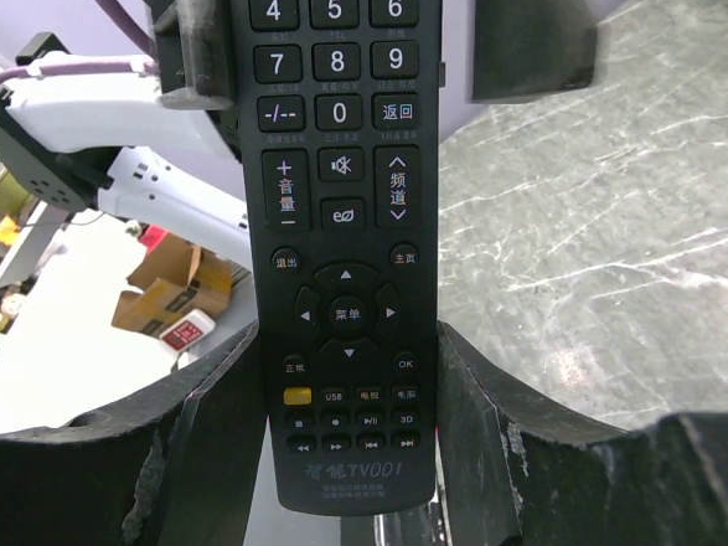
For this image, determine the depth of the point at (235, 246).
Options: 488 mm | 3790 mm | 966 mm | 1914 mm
488 mm
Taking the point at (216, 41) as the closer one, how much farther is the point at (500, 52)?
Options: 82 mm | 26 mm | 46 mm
46 mm
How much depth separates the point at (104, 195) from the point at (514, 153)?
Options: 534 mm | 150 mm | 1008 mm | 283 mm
150 mm
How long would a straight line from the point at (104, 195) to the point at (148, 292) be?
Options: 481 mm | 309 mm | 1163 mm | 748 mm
481 mm
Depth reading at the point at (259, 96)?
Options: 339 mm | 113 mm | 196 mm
113 mm
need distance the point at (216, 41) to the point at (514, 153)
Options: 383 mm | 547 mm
547 mm
